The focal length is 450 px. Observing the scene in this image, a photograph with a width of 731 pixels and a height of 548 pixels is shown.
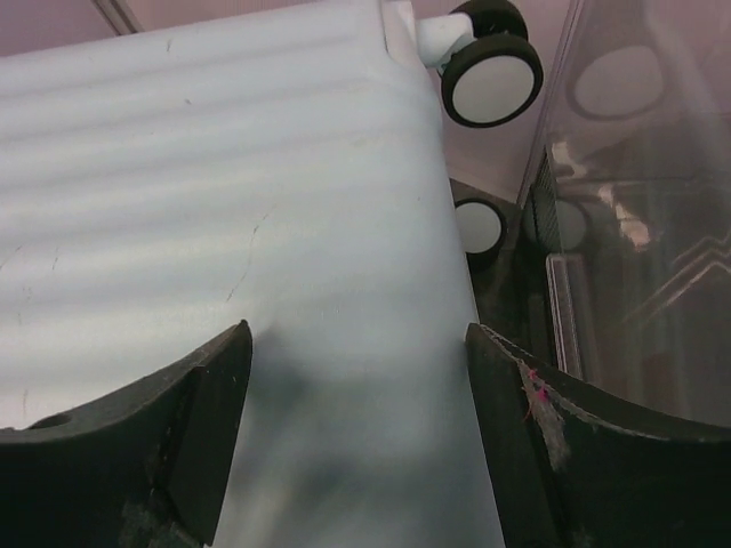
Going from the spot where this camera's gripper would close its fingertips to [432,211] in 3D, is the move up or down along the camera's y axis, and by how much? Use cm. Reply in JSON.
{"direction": "up", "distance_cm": 4.5}

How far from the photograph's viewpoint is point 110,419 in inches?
2.95

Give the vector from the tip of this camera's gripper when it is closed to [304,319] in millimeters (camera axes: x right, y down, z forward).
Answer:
(-18, -6, 4)

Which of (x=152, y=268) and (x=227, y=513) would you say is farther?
(x=152, y=268)

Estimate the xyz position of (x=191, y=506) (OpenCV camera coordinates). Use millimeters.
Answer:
(-38, 51, 97)

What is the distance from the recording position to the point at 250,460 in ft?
0.46

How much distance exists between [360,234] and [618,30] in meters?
0.24

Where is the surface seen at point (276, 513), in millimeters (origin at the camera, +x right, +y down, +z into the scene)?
(-26, 73, 136)

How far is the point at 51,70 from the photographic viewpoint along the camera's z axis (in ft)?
0.76

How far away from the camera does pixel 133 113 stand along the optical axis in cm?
20.8

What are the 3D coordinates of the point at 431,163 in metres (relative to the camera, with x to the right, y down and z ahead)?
(0.027, -0.045, 0.179)

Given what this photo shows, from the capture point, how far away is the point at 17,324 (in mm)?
169

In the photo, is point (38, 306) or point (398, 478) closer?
point (398, 478)

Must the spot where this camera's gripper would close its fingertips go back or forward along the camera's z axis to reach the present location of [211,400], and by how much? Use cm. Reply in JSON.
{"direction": "back", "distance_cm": 3.8}

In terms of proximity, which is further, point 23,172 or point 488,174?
point 488,174

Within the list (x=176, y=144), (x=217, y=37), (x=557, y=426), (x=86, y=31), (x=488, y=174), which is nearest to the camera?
(x=557, y=426)

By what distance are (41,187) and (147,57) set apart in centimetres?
8.3

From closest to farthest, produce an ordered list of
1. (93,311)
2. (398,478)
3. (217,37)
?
1. (398,478)
2. (93,311)
3. (217,37)

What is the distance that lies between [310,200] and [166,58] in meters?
0.12

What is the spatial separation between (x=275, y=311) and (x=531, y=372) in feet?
0.29

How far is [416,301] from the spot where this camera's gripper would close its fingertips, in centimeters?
2.3

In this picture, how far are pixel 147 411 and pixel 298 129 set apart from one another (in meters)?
0.14

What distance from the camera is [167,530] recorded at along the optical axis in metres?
0.09

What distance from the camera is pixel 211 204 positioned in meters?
0.18

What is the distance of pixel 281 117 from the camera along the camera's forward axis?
0.630 feet

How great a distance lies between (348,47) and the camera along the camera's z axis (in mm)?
204
